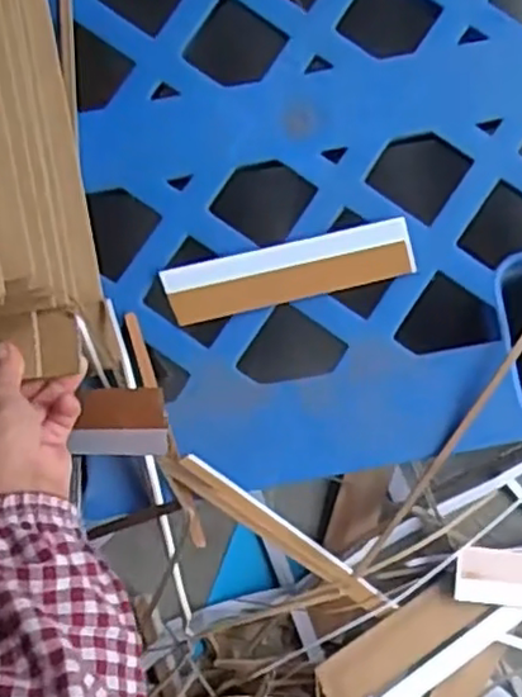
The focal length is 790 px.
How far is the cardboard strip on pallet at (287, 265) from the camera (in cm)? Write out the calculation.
Edges: (167, 300), (411, 245)
True size ≈ 18.2 cm
Size in pixels = √((411 - 167)² + (300 - 245)²) = 250 px
Distance = focal length × true size / size in pixels = 790 × 18.2 / 250 = 57.5 cm
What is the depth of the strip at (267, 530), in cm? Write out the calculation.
Edges: (176, 460), (385, 605)
True size ≈ 18.6 cm
Size in pixels = √((385 - 176)² + (605 - 460)²) = 254 px
Distance = focal length × true size / size in pixels = 790 × 18.6 / 254 = 57.9 cm
